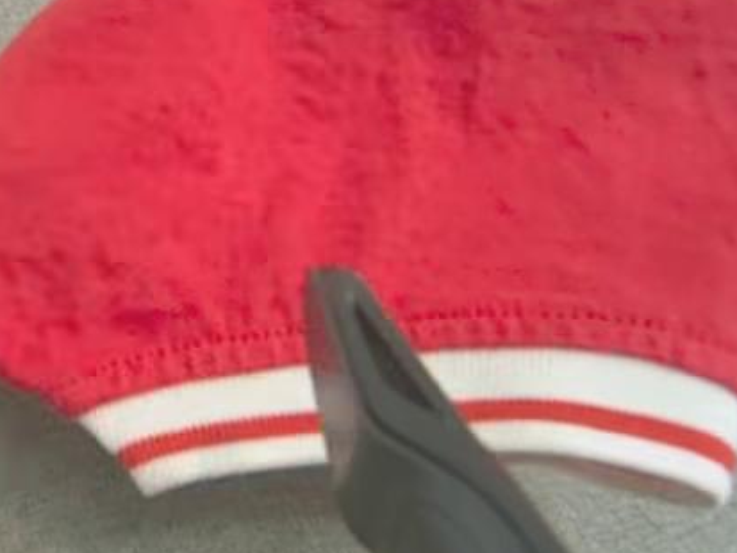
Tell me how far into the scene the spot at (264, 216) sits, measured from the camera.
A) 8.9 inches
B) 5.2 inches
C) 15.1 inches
B) 5.2 inches
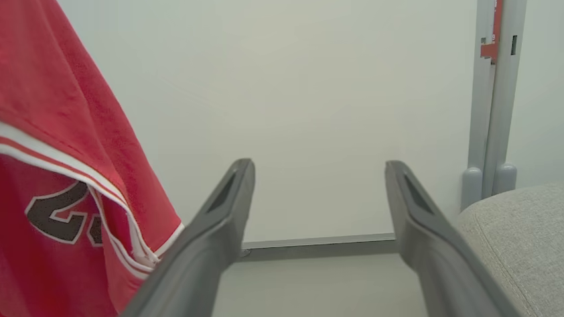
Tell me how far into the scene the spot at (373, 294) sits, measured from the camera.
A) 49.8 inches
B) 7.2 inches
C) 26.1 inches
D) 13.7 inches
C) 26.1 inches
